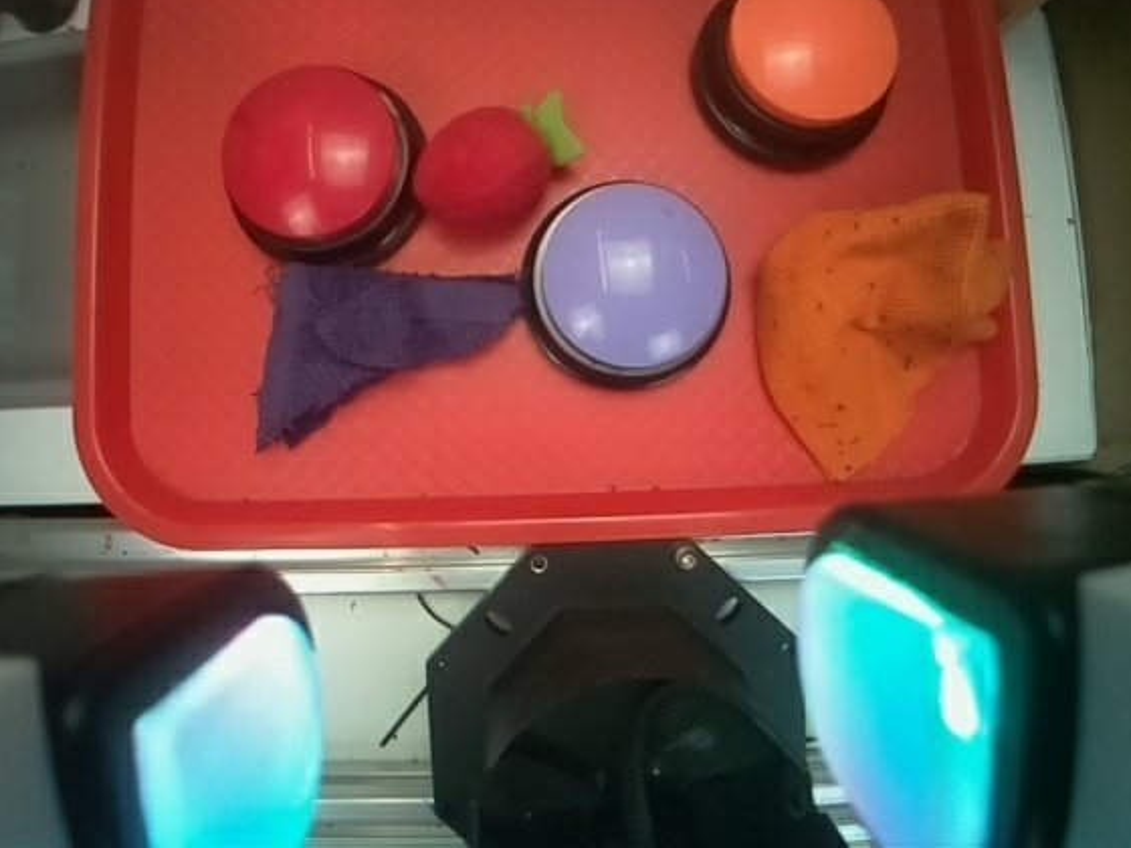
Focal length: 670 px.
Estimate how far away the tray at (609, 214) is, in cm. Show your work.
Physical size: about 42.4 cm
Opposite edges: (79, 214), (1020, 214)
Size in the image = 1020 - 79 = 941 px
Depth = focal length * physical size / size in the image = 670 * 42.4 / 941 = 30.2 cm
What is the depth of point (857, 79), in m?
0.275
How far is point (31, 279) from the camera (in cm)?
30.7
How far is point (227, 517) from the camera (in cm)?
27.8
